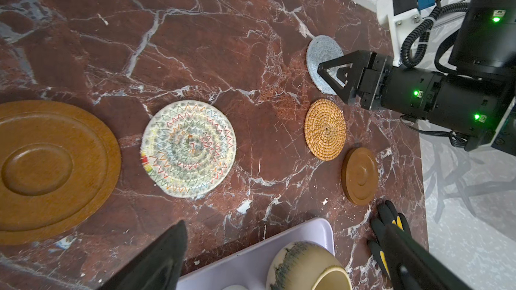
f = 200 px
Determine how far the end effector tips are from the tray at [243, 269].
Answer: 228 mm.
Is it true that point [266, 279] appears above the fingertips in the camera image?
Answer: No.
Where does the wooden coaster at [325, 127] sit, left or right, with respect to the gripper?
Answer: Right, that's it.
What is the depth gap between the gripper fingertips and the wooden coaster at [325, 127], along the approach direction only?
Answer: 268 mm or so.
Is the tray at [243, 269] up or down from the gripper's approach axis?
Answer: In gripper coordinates, the vertical direction toward the tray at [243, 269] is down.
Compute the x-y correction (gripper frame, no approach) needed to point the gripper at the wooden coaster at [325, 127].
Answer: Move 82 mm to the right and 92 mm down.
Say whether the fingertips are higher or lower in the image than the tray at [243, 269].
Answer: In the image, the fingertips appear higher than the tray at [243, 269].
